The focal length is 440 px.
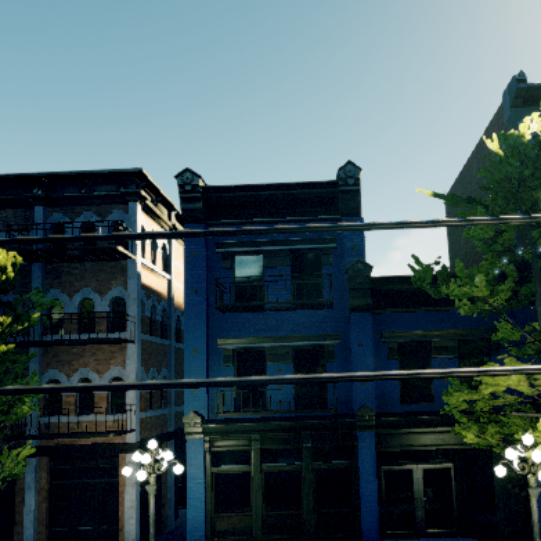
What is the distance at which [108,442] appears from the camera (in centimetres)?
1357

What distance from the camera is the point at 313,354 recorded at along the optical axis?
13.3 meters

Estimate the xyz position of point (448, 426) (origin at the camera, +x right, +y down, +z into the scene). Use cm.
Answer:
(520, 457, 1185)

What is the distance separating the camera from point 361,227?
163 centimetres

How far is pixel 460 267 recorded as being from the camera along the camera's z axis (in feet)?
30.7

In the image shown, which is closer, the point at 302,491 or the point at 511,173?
the point at 511,173

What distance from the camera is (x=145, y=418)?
14524 millimetres

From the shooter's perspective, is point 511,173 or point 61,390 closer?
point 61,390

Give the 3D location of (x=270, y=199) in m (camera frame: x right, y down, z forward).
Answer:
(0.08, -2.06, 14.24)

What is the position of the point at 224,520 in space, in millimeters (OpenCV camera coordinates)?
(-1349, 7410, 12391)

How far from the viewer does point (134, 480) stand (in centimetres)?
1300

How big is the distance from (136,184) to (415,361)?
418 inches

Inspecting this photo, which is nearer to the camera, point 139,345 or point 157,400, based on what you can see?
point 139,345

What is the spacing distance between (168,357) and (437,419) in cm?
1004

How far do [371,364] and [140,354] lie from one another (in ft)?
23.6

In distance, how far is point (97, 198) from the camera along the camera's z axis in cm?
1557

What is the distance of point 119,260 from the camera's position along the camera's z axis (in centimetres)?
1499

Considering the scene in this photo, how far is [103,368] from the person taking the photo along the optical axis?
46.5ft

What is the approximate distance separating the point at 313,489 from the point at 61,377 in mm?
8461

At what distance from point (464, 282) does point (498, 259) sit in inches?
85.2

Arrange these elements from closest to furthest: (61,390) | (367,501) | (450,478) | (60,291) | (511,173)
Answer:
(61,390), (511,173), (367,501), (450,478), (60,291)

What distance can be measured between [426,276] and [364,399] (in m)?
4.09

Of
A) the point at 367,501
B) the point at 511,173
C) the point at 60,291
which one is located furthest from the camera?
the point at 60,291
